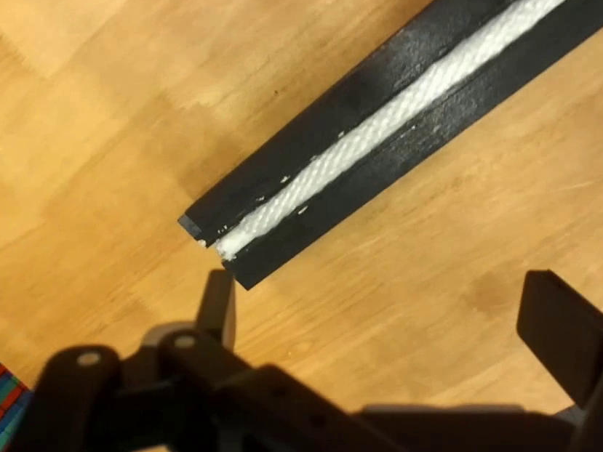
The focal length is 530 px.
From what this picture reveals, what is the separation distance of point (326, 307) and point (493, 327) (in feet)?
0.433

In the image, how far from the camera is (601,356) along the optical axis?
126 millimetres

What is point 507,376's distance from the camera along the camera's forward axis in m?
0.440

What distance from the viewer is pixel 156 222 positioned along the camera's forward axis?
403mm

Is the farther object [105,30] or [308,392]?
[105,30]

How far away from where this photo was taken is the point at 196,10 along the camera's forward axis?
0.347 m

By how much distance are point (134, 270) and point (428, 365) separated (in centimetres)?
25.0

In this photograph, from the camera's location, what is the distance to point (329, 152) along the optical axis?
321 mm

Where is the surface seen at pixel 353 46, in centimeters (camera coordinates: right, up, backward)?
(3.3, 11.7, -35.1)

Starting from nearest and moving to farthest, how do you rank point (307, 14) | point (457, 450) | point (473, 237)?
point (457, 450), point (307, 14), point (473, 237)

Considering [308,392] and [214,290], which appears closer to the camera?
[308,392]

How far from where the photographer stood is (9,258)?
0.420 meters

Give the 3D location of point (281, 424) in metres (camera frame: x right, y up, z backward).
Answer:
(-0.003, -0.031, -0.083)

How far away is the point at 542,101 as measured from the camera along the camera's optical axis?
360mm

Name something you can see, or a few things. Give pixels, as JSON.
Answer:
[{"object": "rope", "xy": [381, 122]}]

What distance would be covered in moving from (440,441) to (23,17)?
0.380 m

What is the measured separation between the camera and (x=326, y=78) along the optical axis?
359 millimetres

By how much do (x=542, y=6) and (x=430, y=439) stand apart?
0.271m
